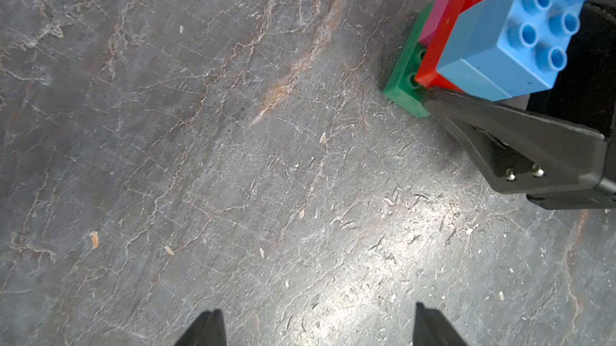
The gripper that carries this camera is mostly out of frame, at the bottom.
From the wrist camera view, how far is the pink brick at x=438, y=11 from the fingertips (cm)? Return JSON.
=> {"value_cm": 17.3}
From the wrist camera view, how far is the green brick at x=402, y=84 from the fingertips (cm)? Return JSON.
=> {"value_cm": 14.9}
